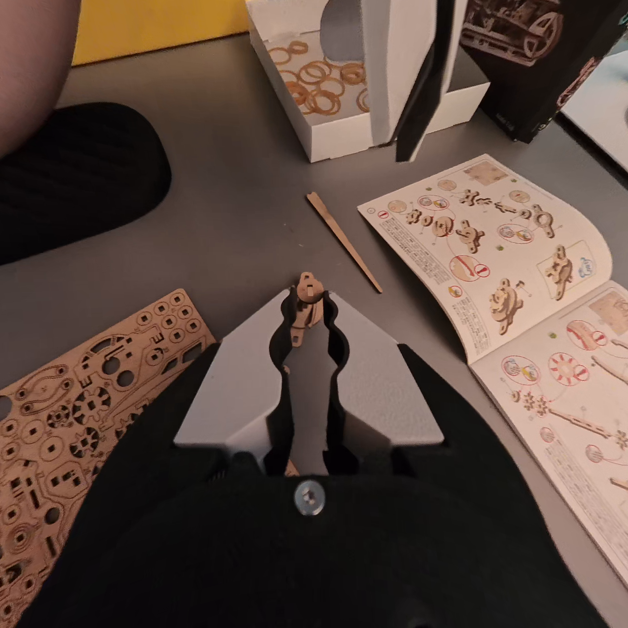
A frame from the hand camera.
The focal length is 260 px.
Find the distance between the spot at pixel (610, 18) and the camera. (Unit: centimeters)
17.0cm
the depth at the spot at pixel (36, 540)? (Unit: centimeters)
14.0cm
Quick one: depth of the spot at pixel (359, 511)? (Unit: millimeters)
48mm
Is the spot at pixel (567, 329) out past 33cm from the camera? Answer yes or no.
No
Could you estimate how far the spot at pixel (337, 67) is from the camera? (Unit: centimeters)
27.9cm
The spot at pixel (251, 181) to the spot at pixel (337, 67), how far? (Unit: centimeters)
17.3cm
